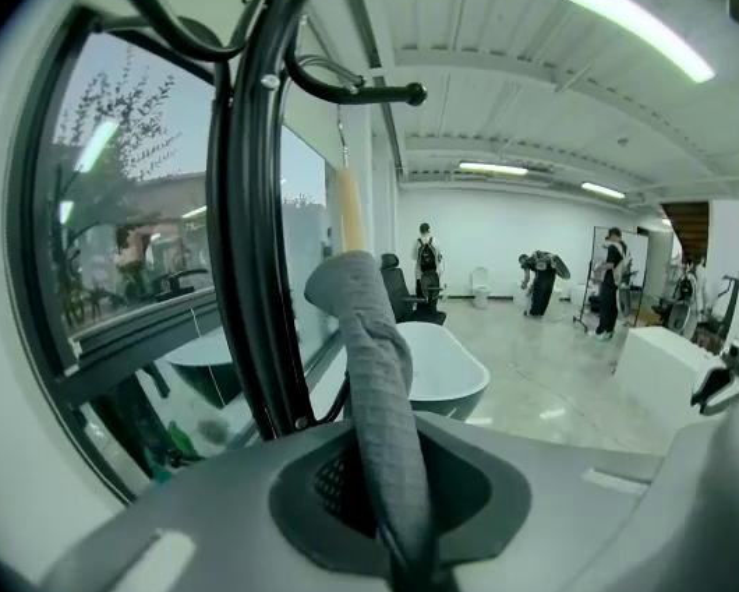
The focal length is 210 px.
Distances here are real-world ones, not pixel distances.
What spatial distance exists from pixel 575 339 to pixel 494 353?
148.0 cm

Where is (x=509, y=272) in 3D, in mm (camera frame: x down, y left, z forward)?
(-557, -3052, 4023)

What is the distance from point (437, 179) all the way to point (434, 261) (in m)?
2.000

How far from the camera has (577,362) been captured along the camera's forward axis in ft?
5.501

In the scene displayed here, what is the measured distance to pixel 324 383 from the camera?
1.250 m

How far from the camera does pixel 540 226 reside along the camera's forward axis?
3.645 meters

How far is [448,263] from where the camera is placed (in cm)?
428.6

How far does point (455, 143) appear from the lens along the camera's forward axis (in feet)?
8.714

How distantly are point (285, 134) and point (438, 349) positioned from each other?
167.0 cm

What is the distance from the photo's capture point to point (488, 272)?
13.543ft

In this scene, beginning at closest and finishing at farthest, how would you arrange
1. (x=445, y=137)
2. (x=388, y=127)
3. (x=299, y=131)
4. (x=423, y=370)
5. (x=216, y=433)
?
(x=216, y=433) < (x=299, y=131) < (x=423, y=370) < (x=388, y=127) < (x=445, y=137)

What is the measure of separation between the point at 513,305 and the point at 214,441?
497.9 cm

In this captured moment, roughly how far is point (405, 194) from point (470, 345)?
10.870ft

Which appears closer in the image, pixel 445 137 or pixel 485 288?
pixel 445 137

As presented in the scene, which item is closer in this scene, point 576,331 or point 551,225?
point 576,331

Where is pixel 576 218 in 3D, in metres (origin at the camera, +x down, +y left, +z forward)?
(-1.907, -4.631, 3.368)

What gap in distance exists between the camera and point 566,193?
318.7cm

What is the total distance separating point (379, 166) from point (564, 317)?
4072mm

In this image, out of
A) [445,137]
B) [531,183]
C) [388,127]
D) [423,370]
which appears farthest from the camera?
[531,183]

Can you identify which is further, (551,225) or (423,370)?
(551,225)

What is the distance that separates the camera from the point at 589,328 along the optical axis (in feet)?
7.933

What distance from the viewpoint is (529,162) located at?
2.958 metres

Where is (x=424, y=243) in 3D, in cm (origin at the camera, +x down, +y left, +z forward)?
(-87.3, -89.2, 334.7)
